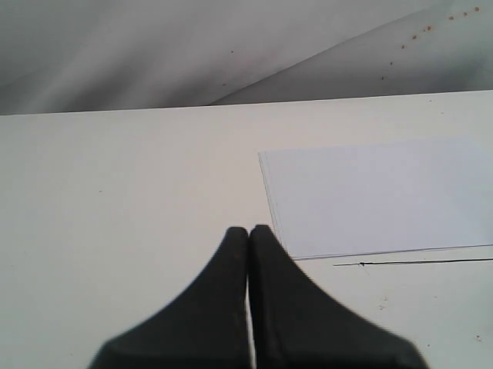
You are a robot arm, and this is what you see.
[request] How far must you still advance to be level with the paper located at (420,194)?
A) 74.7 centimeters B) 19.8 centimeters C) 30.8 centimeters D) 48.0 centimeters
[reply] C
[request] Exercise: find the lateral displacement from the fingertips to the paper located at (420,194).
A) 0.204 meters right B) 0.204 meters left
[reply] A
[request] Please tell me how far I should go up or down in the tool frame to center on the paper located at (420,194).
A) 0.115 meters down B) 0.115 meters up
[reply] A
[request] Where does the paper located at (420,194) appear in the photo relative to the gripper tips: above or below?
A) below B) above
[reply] B
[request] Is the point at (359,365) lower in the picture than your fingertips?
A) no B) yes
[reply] B
